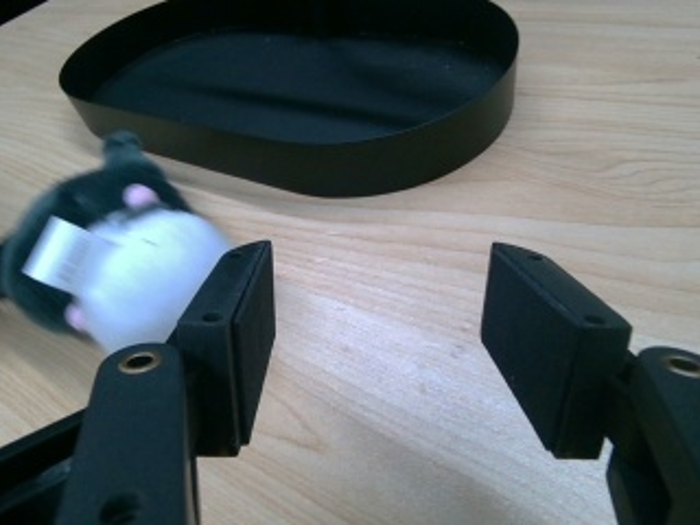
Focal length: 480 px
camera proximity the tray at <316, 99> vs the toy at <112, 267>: The toy
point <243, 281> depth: 85 mm
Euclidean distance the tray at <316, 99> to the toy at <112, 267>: 170 mm
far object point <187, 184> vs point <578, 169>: Point <187, 184>
